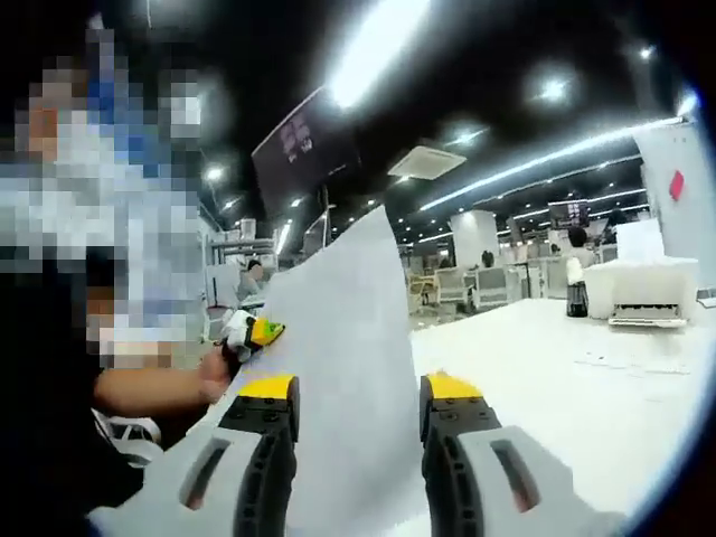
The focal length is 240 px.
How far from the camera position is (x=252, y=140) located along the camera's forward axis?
2433mm

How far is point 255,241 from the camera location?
4464 mm

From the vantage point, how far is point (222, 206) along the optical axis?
161.81 inches

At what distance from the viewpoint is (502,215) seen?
534.0 centimetres

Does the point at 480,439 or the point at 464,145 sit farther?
the point at 464,145

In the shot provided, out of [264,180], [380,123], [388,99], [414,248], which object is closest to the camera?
[264,180]

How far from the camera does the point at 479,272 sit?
2752 millimetres

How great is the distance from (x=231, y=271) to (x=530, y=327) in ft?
14.853

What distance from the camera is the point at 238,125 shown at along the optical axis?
211.2 cm

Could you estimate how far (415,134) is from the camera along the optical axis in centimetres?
269.9

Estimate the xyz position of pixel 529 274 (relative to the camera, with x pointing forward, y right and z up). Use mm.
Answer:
(2961, 2654, -44)

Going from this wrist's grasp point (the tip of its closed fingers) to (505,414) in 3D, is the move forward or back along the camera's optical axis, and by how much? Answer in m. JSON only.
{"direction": "forward", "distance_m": 0.086}

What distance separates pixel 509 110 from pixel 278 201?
3.010 metres

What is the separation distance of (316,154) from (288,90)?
1813 mm

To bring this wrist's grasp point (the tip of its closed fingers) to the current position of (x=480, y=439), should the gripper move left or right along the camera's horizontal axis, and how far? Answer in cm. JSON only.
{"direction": "right", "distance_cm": 2.4}

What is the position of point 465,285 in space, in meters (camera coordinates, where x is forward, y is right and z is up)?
(3.308, 1.623, -0.213)

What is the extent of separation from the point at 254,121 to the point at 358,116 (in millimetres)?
1220

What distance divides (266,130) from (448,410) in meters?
3.060

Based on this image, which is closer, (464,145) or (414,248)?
(464,145)

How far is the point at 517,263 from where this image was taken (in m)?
2.931

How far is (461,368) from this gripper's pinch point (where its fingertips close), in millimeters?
338

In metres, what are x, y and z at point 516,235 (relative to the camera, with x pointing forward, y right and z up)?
(2.894, 2.328, 0.537)

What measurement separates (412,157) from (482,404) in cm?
335.6

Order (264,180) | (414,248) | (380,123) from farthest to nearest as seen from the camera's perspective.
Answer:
(414,248)
(380,123)
(264,180)

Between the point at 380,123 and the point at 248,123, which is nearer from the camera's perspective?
the point at 248,123

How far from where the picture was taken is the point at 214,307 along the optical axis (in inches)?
151.12

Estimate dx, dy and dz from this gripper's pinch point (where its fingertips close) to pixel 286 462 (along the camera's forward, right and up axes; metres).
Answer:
(-0.067, -0.037, -0.013)
